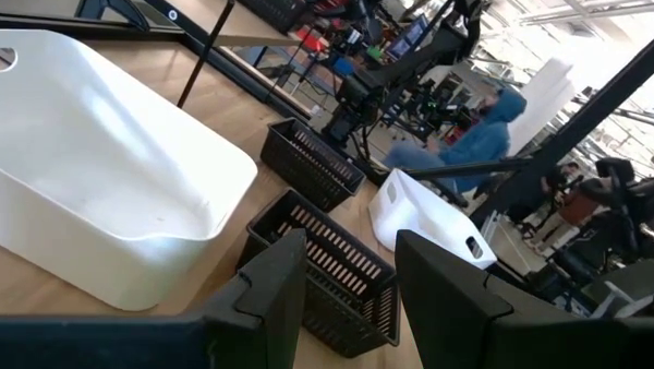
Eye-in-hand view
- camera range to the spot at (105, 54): 50.6cm
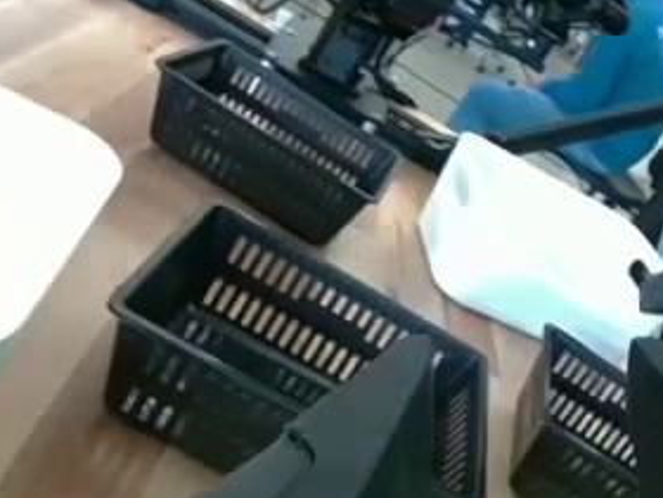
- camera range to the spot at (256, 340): 39.8cm
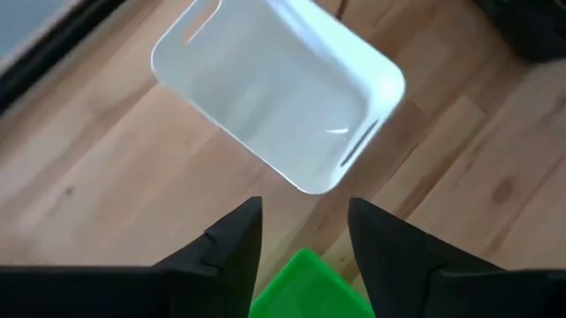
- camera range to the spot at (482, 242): 32.6cm
